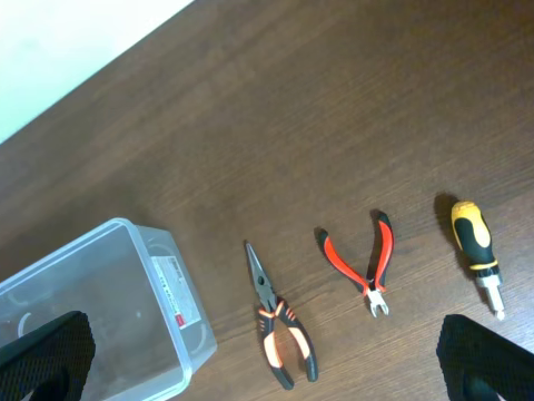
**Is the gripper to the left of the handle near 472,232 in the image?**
Yes.

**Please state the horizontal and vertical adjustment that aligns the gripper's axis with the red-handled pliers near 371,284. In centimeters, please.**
Right by 11.2 centimeters and down by 17.3 centimeters.

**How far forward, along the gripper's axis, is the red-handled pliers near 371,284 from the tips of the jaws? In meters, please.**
About 0.243 meters.

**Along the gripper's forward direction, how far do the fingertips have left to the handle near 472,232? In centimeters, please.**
About 23.3 centimeters.

